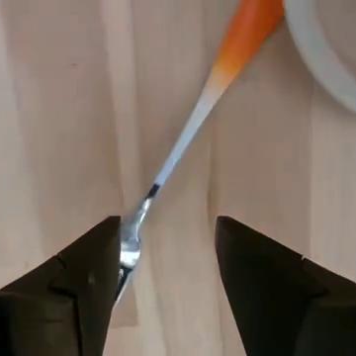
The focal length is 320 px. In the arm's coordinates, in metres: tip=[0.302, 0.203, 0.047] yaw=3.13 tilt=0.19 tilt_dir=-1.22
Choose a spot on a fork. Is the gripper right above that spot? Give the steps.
Fork: pixel (189, 139)
Going straight down, the gripper lands at: (163, 200)
Offset right in the image ≈ 0.013 m
Offset up in the image ≈ 0.031 m
Image right, in the arm's axes = (cos(yaw), sin(yaw)) = (cos(3.13), sin(3.13)) = (-1.000, 0.012)
Image up, in the arm's axes = (-sin(yaw), cos(yaw)) = (-0.012, -1.000)
Move = offset right × image right + offset up × image up = 0.013 × (-1.000, 0.012) + 0.031 × (-0.012, -1.000) = (-0.013, -0.031) m
Target = tip + move = (0.302, 0.203) + (-0.013, -0.031) = (0.289, 0.172) m
Distance to move = √((-0.013)² + (-0.031)²) = 0.034 m
Lined up (within 0.02 m)? 0.034 ≥ 0.02, so no
